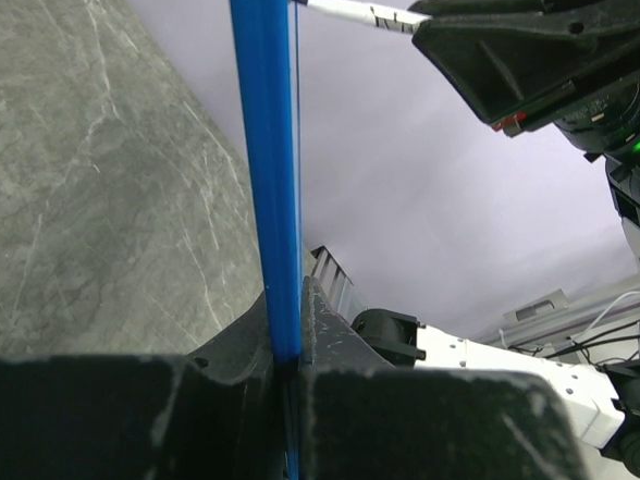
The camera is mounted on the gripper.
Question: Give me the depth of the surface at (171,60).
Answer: 61 centimetres

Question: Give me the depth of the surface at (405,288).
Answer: 76 centimetres

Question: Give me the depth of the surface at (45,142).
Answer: 36 centimetres

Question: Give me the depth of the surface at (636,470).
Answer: 38 centimetres

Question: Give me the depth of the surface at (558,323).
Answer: 69 centimetres

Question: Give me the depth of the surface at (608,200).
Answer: 62 centimetres

